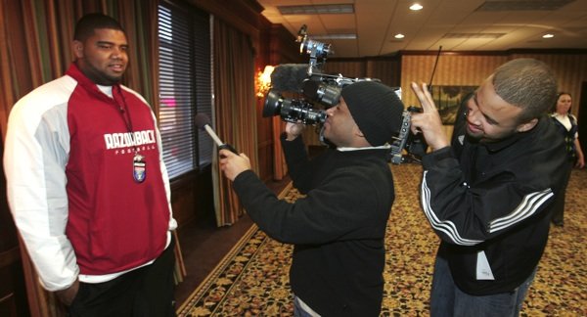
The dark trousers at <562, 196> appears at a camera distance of 448.6 centimetres.
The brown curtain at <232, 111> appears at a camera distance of 478.7 centimetres.
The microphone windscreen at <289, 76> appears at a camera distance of 175.1 centimetres.
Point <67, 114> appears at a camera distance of 167.3 centimetres.
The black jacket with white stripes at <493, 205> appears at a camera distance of 138.6 centimetres.
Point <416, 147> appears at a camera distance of 158.9 centimetres.
